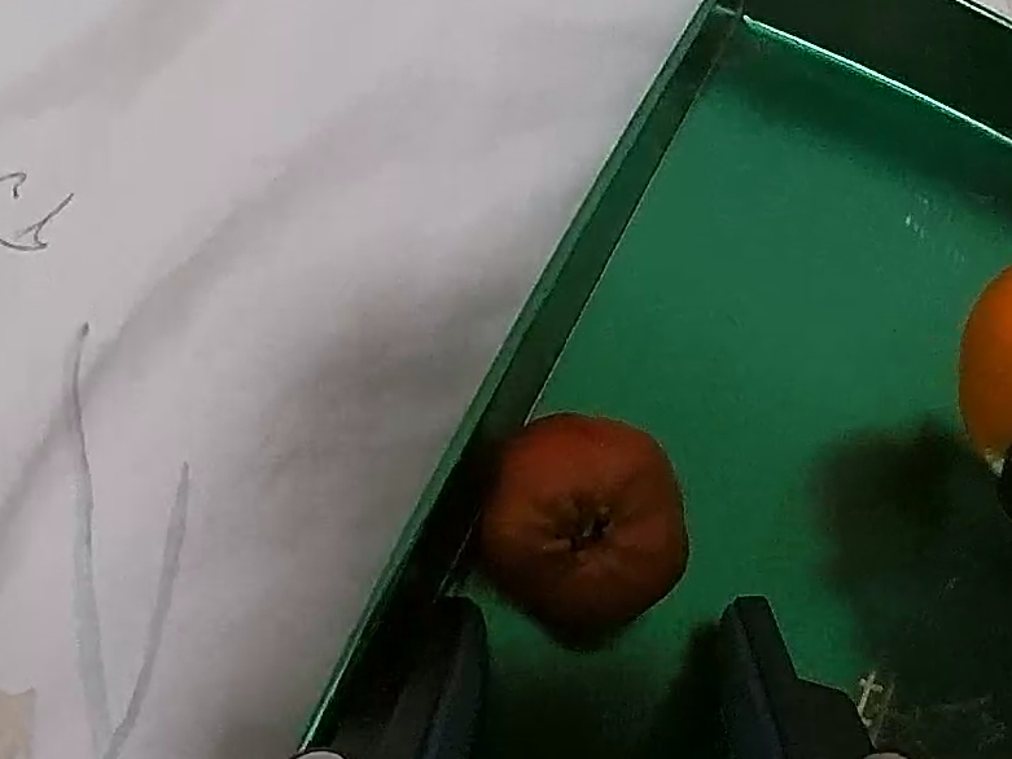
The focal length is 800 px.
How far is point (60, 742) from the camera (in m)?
0.101
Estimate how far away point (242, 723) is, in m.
0.108
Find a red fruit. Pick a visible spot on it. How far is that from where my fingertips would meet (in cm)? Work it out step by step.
Where the fingertips would meet: pixel (589, 622), depth ≈ 13.1 cm
Red fruit: pixel (583, 532), depth ≈ 10.6 cm
Ahead = object depth − fingertip depth = 10.6 − 13.1 = -2.5 cm
Right of the fingertips ≈ -0.1 cm
Down from the fingertips ≈ -1.9 cm
Distance = √(ahead² + right² + down²) = √((-2.5)² + (-0.1)² + (-1.9)²) = 3.1 cm
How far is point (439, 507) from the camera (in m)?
0.105
